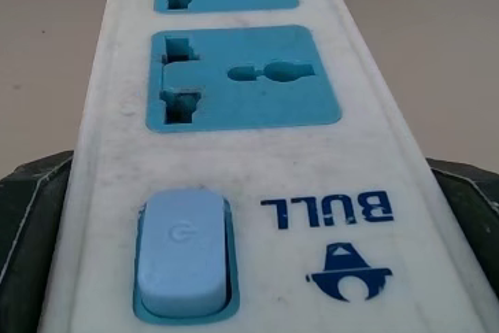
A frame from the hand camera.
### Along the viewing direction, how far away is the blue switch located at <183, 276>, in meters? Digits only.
0.063

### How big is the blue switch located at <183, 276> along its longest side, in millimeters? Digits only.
17

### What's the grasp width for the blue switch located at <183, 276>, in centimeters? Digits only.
1.1

